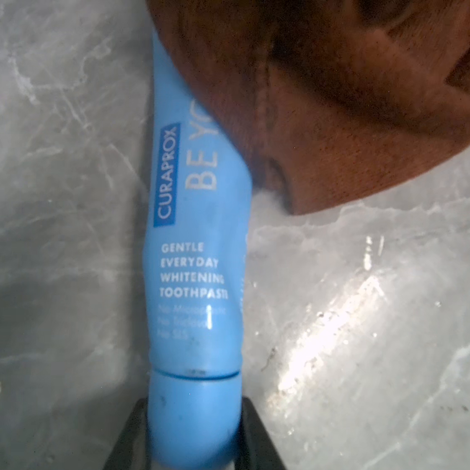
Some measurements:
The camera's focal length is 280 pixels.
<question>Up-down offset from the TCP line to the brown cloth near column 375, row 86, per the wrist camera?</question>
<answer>0.092 meters up</answer>
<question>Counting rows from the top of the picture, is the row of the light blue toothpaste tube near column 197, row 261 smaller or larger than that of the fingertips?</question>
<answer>Smaller</answer>
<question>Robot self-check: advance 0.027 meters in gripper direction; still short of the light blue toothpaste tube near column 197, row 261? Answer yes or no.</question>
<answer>No</answer>
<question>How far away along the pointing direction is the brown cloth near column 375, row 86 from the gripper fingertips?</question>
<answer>0.037 meters</answer>
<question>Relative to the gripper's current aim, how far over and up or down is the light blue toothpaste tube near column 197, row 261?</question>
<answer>0.001 meters left / 0.048 meters up</answer>
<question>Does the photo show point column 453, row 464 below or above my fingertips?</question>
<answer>Below</answer>
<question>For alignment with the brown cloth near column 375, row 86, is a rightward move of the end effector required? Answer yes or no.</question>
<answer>Yes</answer>
